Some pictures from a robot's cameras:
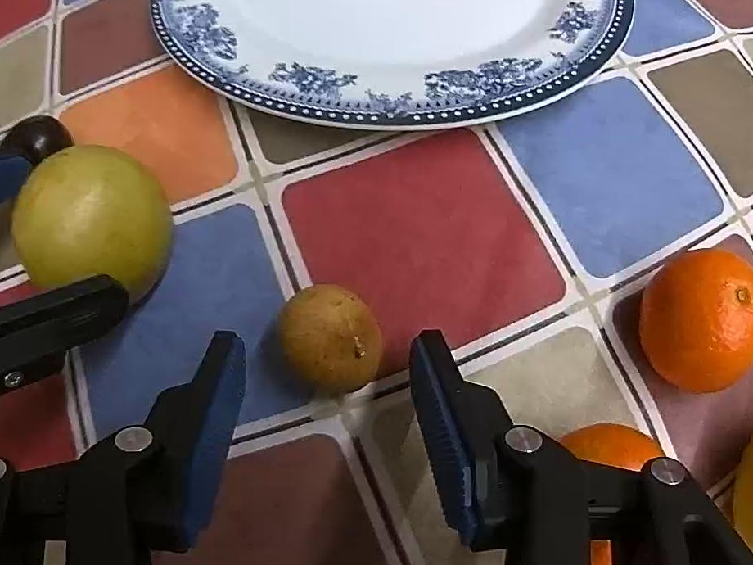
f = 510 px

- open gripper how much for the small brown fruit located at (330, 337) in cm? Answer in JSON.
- {"result_cm": 2.4}
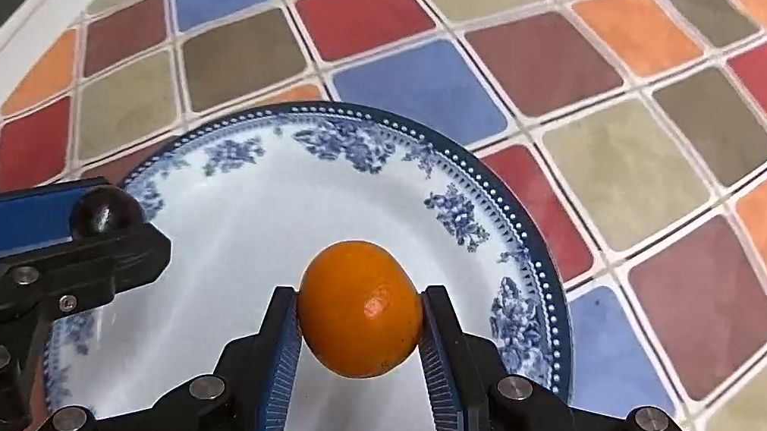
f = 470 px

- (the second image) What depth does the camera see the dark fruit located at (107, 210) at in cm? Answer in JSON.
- {"result_cm": 13.8}
